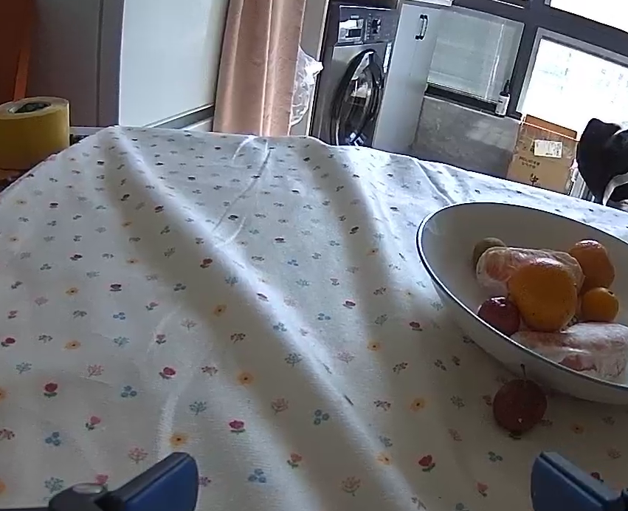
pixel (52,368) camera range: 0.235 meters
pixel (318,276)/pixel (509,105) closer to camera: Pixel (318,276)
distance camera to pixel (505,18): 2.541 meters
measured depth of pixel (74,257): 0.322 meters
